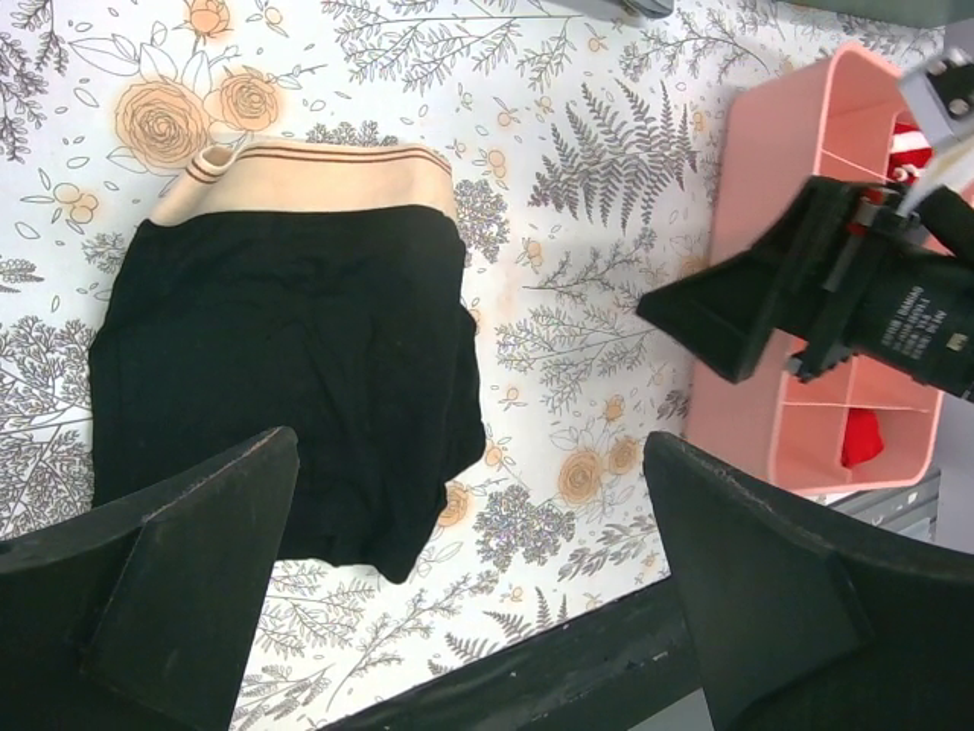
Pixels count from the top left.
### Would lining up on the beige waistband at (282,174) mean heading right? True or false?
False

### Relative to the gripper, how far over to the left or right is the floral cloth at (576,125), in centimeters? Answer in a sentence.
Compared with the fingertips, the floral cloth at (576,125) sits off to the side by 6.5 cm right.

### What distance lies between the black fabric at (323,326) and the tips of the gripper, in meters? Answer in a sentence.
The distance separating the black fabric at (323,326) from the fingertips is 0.176 m.

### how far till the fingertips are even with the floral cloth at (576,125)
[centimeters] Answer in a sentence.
The remaining forward travel before the fingers are even with the floral cloth at (576,125) is 28.6 cm.

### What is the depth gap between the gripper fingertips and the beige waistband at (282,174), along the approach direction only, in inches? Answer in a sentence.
Moving straight along its axis, the tool tip reaches the level of the beige waistband at (282,174) after 7.0 in.

